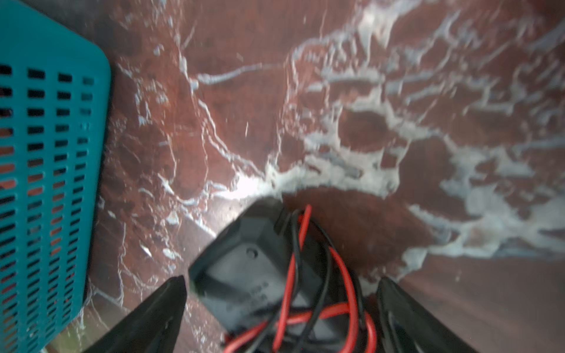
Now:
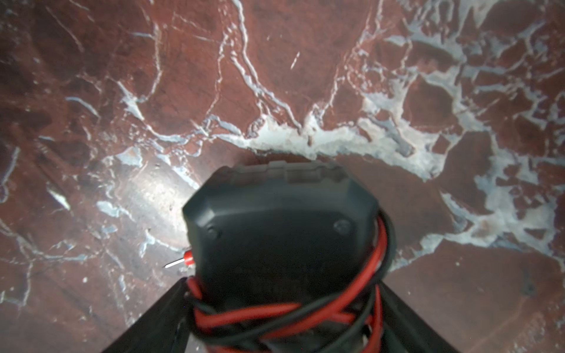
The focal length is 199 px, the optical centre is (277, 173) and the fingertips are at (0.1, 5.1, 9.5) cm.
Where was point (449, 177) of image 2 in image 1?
[410, 189]
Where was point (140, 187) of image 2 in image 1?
[181, 237]
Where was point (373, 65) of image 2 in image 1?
[303, 112]
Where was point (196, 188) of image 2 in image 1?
[211, 233]
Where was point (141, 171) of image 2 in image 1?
[179, 227]
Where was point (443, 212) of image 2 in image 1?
[416, 225]
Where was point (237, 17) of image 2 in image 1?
[205, 114]
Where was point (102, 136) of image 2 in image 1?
[157, 208]
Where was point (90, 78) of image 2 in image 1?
[146, 175]
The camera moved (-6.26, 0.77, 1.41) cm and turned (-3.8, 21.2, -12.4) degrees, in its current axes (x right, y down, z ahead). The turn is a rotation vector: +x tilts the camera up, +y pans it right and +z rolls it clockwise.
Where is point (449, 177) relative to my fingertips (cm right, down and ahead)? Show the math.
In image 1: (410, 189)
Lens distortion: small
Corrected for the turn = (410, 189) rotated by (3.8, -21.2, 12.4) degrees = (317, 191)
Parallax in x = 317 - 449 = -132 px
Pixels from centre = 317 - 277 = 40 px
Depth = (focal length * move right - pixels from centre * move ahead) / parallax = (199 * (-6.26) - 40 * 1.41) / (-132) = (-1245.74 - 56.4) / (-132) = -1302.14 / (-132) = 9.9 cm
Right of the camera = (x - centre x) * depth / focal length = (449 - 277) * 9.9 / 199 = 8.6 cm
Down from the camera = (y - centre y) * depth / focal length = (177 - 173) * 9.9 / 199 = 0.2 cm
Offset = (right, down, depth) - fingertips = (8.6, 0.2, 9.9) - (0.1, 5.1, 9.5) = (8.5, -4.9, 0.4) cm
If I closed now, would that point be between the fingertips? no
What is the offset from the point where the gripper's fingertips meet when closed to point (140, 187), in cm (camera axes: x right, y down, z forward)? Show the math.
In image 1: (181, 237)
Lens distortion: small
Corrected for the turn = (181, 237) rotated by (3.8, -21.2, 12.4) degrees = (52, 203)
Parallax in x = 52 - 140 = -88 px
Pixels from centre = 52 - 277 = -225 px
Depth = (focal length * move right - pixels from centre * move ahead) / parallax = (199 * (-6.26) - (-225) * 1.41) / (-88) = (-1245.74 - (-317.25)) / (-88) = -928.49 / (-88) = 10.6 cm
Right of the camera = (x - centre x) * depth / focal length = (140 - 277) * 10.6 / 199 = -7.3 cm
Down from the camera = (y - centre y) * depth / focal length = (187 - 173) * 10.6 / 199 = 0.7 cm
Offset = (right, down, depth) - fingertips = (-7.3, 0.7, 10.6) - (0.1, 5.1, 9.5) = (-7.4, -4.4, 1.1) cm
If I closed now, would that point be between the fingertips? no
